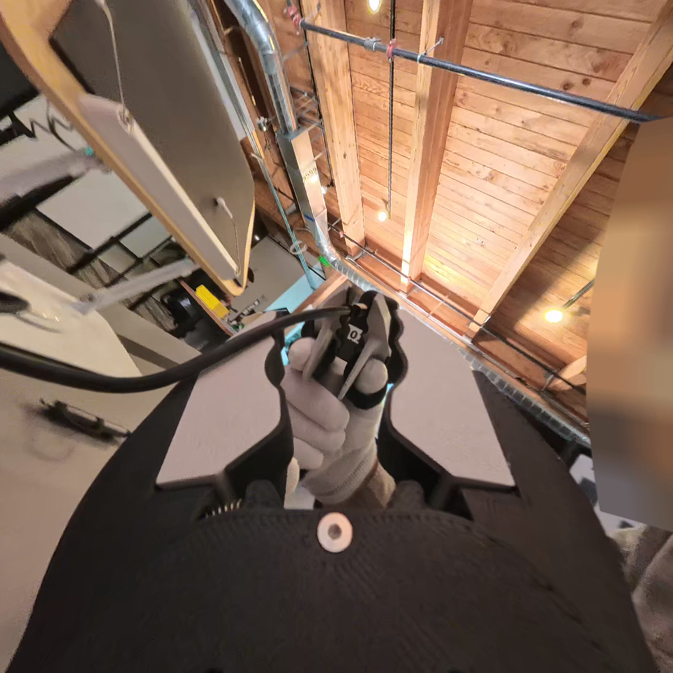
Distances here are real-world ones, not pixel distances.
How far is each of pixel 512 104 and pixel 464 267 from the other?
74.77 inches

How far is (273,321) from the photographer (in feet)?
0.365

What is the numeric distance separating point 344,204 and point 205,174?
421.3 cm

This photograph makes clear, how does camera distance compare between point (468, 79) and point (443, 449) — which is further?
point (468, 79)

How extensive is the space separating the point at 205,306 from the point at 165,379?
8.360 ft

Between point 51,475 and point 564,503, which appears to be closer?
point 564,503

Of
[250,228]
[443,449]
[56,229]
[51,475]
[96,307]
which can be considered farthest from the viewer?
[56,229]

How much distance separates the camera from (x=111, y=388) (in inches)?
3.02

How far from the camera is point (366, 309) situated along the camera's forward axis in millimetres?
165

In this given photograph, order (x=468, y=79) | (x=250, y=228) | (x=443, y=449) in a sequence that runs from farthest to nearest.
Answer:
1. (x=468, y=79)
2. (x=250, y=228)
3. (x=443, y=449)

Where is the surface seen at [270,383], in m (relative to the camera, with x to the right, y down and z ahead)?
(-0.020, 0.014, 0.085)

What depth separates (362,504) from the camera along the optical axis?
271mm

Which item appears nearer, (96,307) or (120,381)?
(120,381)

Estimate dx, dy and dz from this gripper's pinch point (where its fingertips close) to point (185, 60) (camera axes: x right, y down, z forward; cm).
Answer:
(-16.6, -29.4, 16.9)

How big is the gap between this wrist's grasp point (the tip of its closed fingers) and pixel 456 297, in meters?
4.699

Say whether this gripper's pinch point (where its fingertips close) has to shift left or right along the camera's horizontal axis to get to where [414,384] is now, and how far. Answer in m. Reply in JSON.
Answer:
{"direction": "right", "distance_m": 0.023}

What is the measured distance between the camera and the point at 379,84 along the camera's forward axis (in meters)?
2.838

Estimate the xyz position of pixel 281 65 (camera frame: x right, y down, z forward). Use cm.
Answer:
(-53.0, -262.2, 273.0)

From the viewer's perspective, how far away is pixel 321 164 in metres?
4.536

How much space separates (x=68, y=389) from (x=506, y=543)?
310mm

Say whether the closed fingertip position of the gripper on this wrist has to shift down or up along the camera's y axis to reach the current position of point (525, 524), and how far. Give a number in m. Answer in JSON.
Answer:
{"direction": "down", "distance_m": 0.047}

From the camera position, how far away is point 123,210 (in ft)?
12.758

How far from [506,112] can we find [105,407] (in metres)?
3.121

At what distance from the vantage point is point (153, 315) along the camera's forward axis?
4.046 m

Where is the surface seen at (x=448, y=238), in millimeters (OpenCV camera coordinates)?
(1455, -1264, 3657)

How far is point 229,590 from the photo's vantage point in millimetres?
43

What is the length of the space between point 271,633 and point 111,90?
0.320 metres
